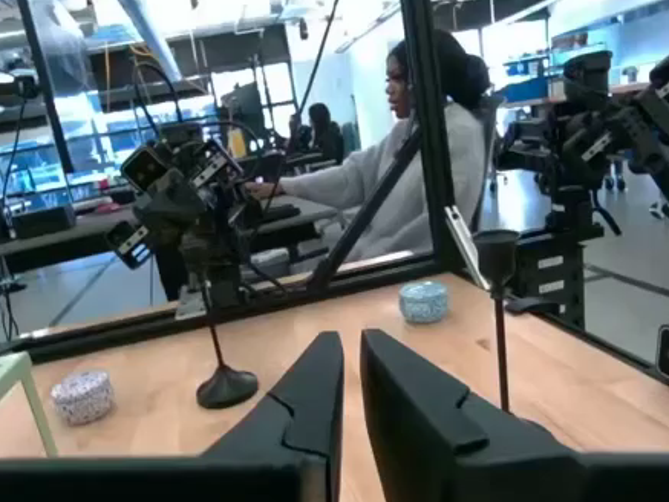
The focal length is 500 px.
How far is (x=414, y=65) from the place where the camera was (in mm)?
762

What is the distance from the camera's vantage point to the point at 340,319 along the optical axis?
2.273 feet

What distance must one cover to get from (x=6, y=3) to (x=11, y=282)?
3.746 metres

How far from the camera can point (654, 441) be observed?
370 millimetres

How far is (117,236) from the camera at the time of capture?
0.579 meters

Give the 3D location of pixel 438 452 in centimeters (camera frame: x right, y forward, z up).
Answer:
(1.3, 6.2, -2.5)

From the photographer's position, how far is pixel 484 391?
0.467 meters

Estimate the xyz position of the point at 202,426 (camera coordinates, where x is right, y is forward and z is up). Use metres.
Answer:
(-0.129, 0.472, -0.171)

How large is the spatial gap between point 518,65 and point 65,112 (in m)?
4.379

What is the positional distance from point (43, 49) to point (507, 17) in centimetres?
450.2

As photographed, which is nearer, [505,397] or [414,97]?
[505,397]

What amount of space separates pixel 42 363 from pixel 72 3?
14.129ft

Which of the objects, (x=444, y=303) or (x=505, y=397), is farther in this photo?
(x=444, y=303)

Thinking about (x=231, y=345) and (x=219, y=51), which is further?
(x=219, y=51)

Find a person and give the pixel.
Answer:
[460,158]

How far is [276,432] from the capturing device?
6.2 centimetres

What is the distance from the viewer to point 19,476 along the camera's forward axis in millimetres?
34

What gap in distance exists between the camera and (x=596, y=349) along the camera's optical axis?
0.508 meters
